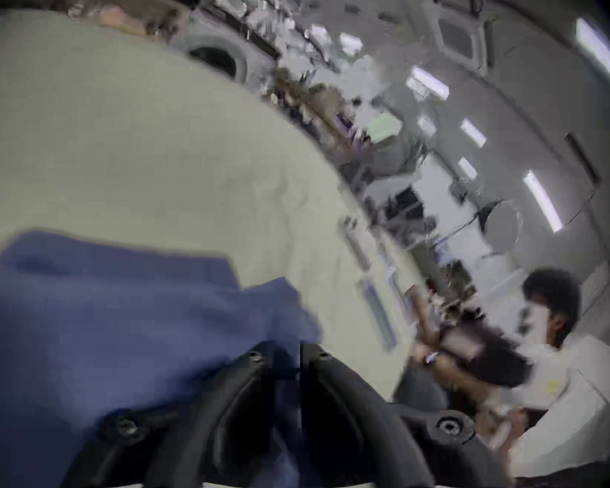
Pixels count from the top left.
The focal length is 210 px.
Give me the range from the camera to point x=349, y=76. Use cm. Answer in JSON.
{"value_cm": 502.4}
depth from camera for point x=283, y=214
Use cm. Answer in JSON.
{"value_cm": 30.0}
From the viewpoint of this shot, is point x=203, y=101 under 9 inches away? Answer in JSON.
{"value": false}
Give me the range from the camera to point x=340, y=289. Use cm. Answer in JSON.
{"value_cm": 31.3}
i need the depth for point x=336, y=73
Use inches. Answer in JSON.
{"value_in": 212.2}
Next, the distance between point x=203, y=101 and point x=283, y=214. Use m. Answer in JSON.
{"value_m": 0.304}
